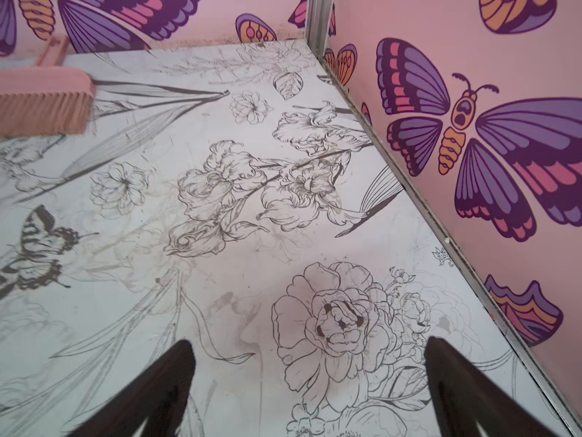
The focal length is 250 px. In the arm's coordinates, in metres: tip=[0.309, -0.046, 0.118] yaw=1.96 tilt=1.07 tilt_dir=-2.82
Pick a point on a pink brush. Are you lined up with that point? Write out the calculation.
Pink brush: pixel (31, 106)
Going straight down, the gripper lands at: (292, 375)
Gap right in the image ≈ -0.309 m
Gap up in the image ≈ 0.236 m
Image right, in the arm's axes = (cos(yaw), sin(yaw)) = (cos(1.96), sin(1.96)) = (-0.379, 0.925)
Image up, in the arm's axes = (-sin(yaw), cos(yaw)) = (-0.925, -0.379)
Move = gap right · image right + gap up · image up = -0.309 · (-0.379, 0.925) + 0.236 · (-0.925, -0.379) = (-0.101, -0.375) m
Goal = tip + move = (0.309, -0.046) + (-0.101, -0.375) = (0.208, -0.421) m
Distance to move = √((-0.101)² + (-0.375)²) = 0.388 m
Lined up (within 0.02 m)? 0.388 ≥ 0.02, so no
